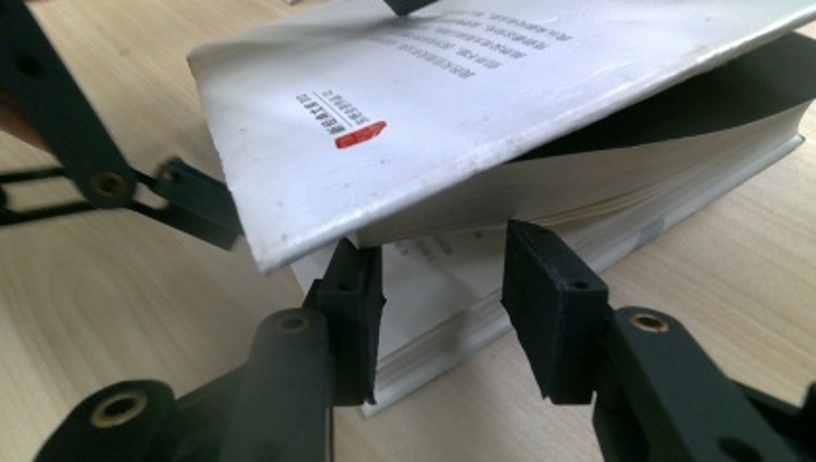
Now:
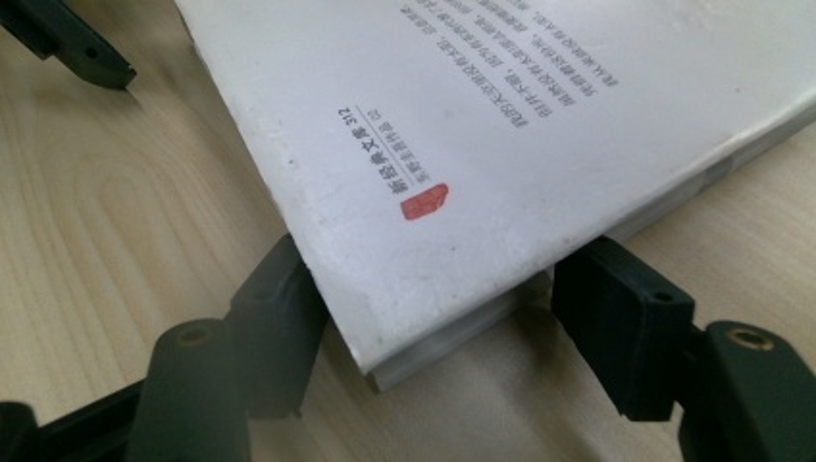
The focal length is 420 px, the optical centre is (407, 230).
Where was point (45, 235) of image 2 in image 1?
[32, 340]
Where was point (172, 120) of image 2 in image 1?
[130, 221]
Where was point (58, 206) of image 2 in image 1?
[41, 313]
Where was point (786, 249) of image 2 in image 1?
[634, 276]
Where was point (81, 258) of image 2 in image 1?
[65, 356]
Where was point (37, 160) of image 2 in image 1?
[18, 273]
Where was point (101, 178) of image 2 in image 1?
[74, 282]
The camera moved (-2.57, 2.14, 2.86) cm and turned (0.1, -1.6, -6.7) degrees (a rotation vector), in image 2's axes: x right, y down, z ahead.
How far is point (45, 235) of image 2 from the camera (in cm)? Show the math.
In image 1: (32, 340)
Lens distortion: small
Corrected for the turn = (32, 340) rotated by (-0.1, 1.6, 6.7) degrees = (42, 295)
Shift in y = 295 - 235 = 60 px
Pixels from centre = 295 - 230 = 65 px
Depth = (focal length × move down - pixels from centre × move ahead) / shift = (420 × 2.14 - 65 × 2.86) / 60 = (898.8 - 185.9) / 60 = 712.9 / 60 = 11.9 cm
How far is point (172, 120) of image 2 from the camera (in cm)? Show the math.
In image 1: (130, 221)
Lens distortion: small
Corrected for the turn = (130, 221) rotated by (-0.1, 1.6, 6.7) degrees = (149, 191)
Shift in y = 191 - 120 = 71 px
Pixels from centre = 191 - 230 = -39 px
Depth = (focal length × move down - pixels from centre × move ahead) / shift = (420 × 2.14 - (-39) × 2.86) / 71 = (898.8 - (-111.54)) / 71 = 1010.34 / 71 = 14.2 cm
